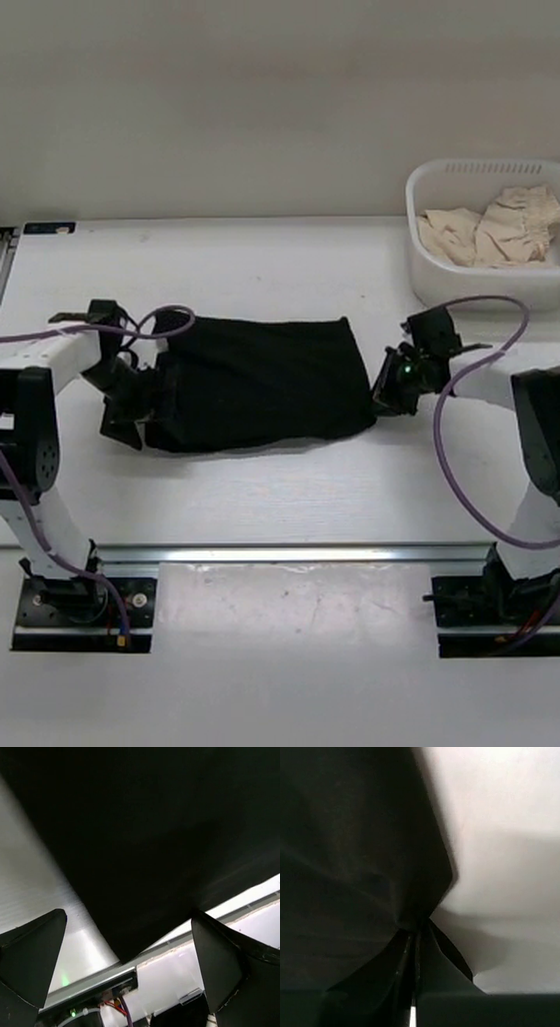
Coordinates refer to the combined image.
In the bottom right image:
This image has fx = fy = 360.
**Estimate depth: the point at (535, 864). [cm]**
Approximately 9.9 cm.

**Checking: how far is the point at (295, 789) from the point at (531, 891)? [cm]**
Best guess: 9.3 cm.

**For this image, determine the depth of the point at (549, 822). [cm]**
9.0 cm, roughly.

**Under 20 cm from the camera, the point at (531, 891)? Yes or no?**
Yes.

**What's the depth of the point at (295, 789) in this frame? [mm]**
Estimated at 136 mm.

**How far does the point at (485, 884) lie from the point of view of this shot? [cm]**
Estimated at 11.4 cm.

